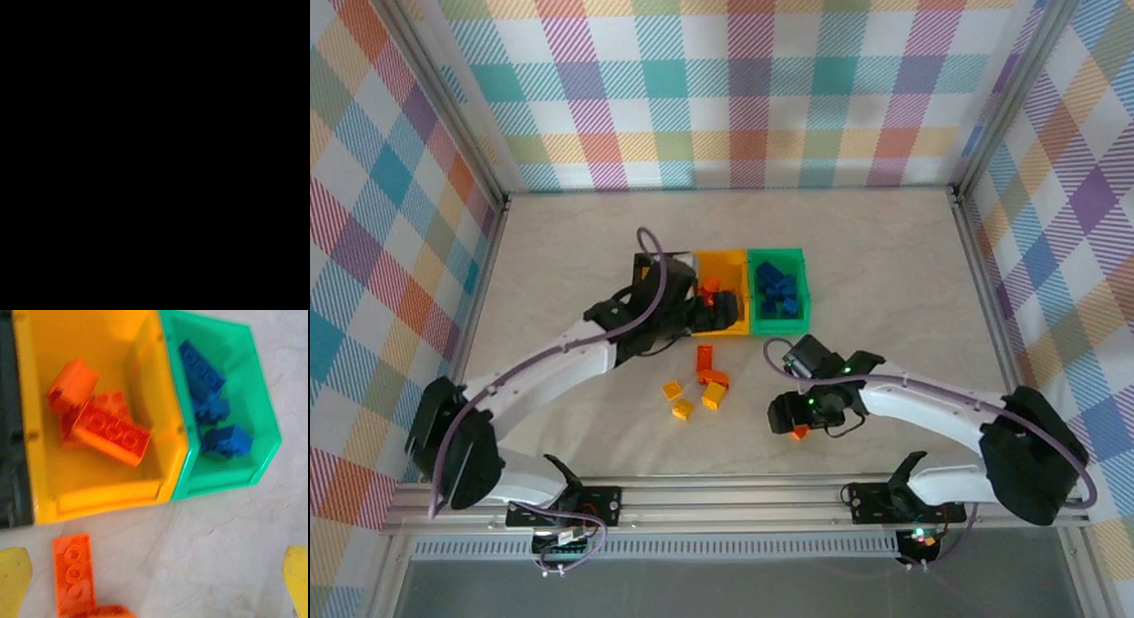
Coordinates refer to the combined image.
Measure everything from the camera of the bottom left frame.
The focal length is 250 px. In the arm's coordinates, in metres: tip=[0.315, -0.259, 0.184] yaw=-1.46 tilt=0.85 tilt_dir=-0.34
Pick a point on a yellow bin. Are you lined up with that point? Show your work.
Yellow bin: at (106, 500)
Spot straight below the gripper: (79, 548)
Offset right in the picture ~ 0.014 m
Offset up in the picture ~ 0.039 m
Picture right, in the arm's axes = (cos(yaw), sin(yaw)) = (cos(-1.46), sin(-1.46)) = (0.111, -0.994)
Picture up, in the arm's axes = (-sin(yaw), cos(yaw)) = (0.994, 0.111)
Move = offset right * picture right + offset up * picture up = 0.014 * (0.111, -0.994) + 0.039 * (0.994, 0.111) = (0.040, -0.010) m
Target = tip + move = (0.315, -0.259) + (0.040, -0.010) = (0.355, -0.269) m
Length of the move = sqrt(0.040**2 + (-0.010)**2) = 0.041 m
Lined up (within 0.02 m)? 0.041 >= 0.02, so no
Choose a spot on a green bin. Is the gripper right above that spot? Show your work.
Green bin: at (225, 483)
Spot straight below the gripper: (79, 548)
Offset right in the picture ~ 0.144 m
Offset up in the picture ~ 0.065 m
Picture right, in the arm's axes = (cos(yaw), sin(yaw)) = (cos(-1.46), sin(-1.46)) = (0.111, -0.994)
Picture up, in the arm's axes = (-sin(yaw), cos(yaw)) = (0.994, 0.111)
Move = offset right * picture right + offset up * picture up = 0.144 * (0.111, -0.994) + 0.065 * (0.994, 0.111) = (0.081, -0.136) m
Target = tip + move = (0.315, -0.259) + (0.081, -0.136) = (0.396, -0.395) m
Length of the move = sqrt(0.081**2 + (-0.136)**2) = 0.158 m
Lined up (within 0.02 m)? 0.158 >= 0.02, so no
